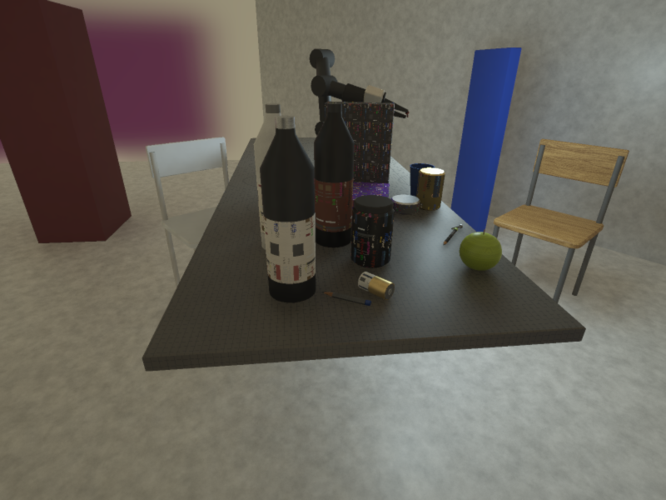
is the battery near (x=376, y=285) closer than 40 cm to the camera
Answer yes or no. no
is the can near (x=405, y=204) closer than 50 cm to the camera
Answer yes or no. no
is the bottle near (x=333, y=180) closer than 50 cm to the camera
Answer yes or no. no
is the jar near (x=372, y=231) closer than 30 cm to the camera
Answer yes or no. no
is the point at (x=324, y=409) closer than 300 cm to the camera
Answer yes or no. yes
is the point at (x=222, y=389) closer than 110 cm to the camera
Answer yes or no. no
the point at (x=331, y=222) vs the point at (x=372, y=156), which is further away the point at (x=372, y=156)
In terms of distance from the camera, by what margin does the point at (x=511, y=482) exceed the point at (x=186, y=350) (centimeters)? approx. 67.1 cm
